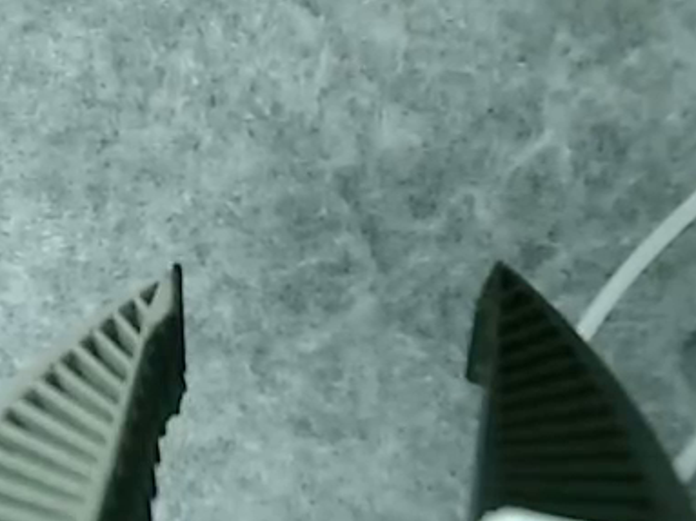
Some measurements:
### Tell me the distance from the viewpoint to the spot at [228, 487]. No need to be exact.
6 in

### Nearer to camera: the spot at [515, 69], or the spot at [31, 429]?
The spot at [31, 429]

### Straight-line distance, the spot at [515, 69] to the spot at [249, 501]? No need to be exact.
4 in

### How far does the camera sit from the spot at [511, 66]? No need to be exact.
6 in

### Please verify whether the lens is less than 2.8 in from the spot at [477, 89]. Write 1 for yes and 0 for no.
0

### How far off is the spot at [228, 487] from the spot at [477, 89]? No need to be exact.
3 in

